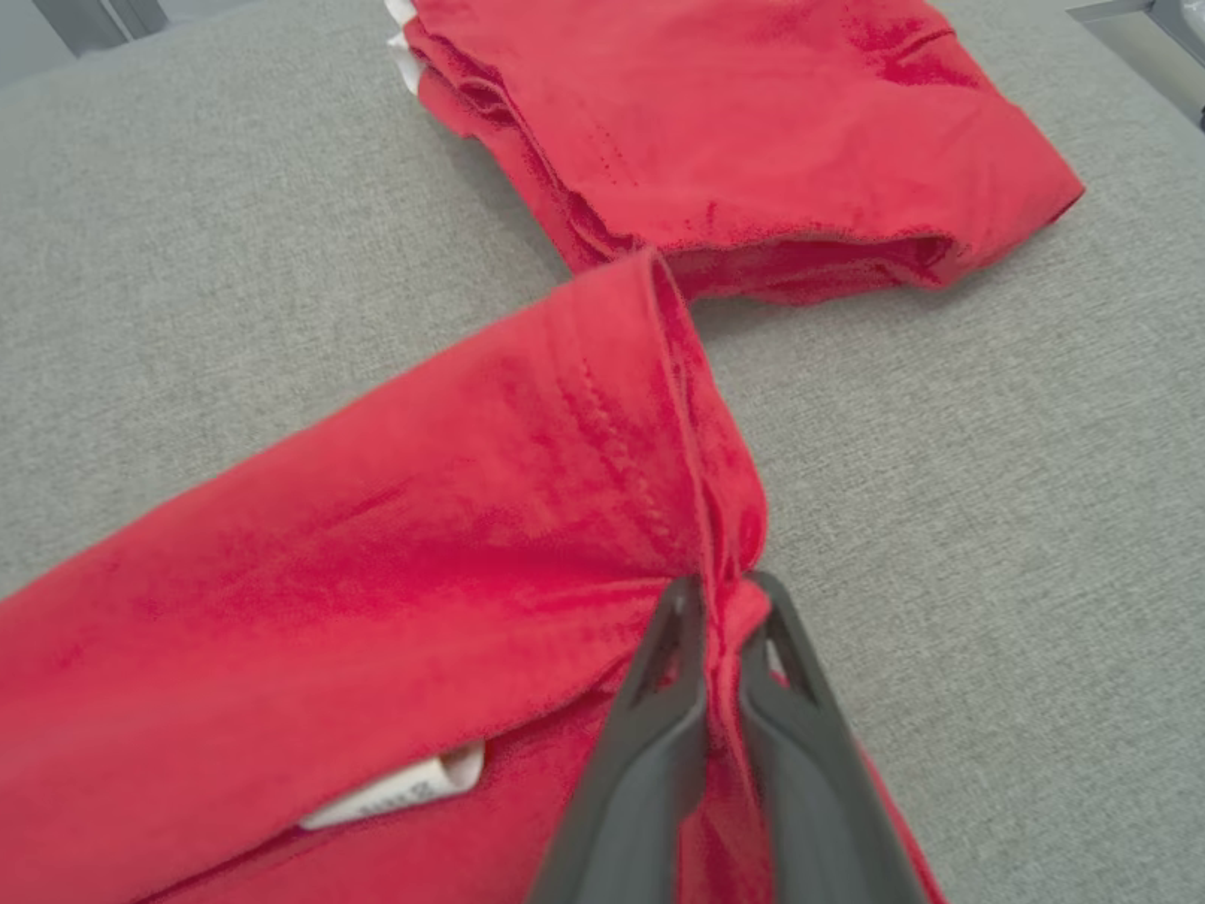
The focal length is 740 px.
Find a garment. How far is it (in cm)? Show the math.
Location: (784, 139)
Endpoints: (492, 151), (1054, 151)
Apparent size = 1054 - 492 = 562 px
Physical size: about 15.9 cm
Depth = focal length * physical size / apparent size = 740 * 15.9 / 562 = 20.9 cm
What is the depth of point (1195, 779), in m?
0.163
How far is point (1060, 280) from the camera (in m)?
0.221
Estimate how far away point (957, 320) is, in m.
0.216
